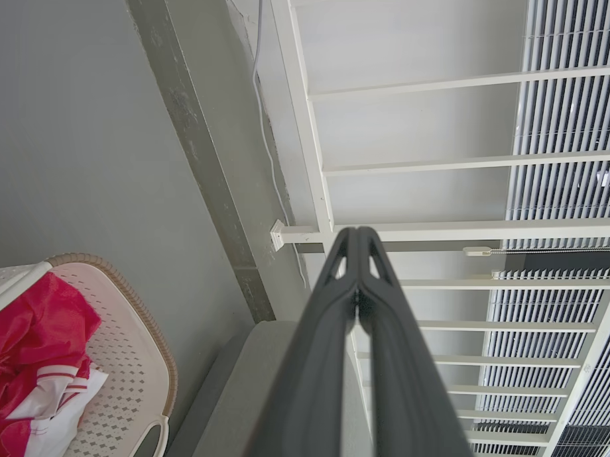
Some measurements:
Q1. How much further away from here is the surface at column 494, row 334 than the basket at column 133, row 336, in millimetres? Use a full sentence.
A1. The depth of the surface at column 494, row 334 exceeds that of the basket at column 133, row 336 by 621 millimeters.

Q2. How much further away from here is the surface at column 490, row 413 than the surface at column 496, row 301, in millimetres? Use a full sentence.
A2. The depth of the surface at column 490, row 413 exceeds that of the surface at column 496, row 301 by 258 millimeters.

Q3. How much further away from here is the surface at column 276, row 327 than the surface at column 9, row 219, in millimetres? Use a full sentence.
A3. The depth of the surface at column 276, row 327 exceeds that of the surface at column 9, row 219 by 356 millimeters.

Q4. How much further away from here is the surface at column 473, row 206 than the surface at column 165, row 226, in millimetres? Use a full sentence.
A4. The depth of the surface at column 473, row 206 exceeds that of the surface at column 165, row 226 by 373 millimeters.

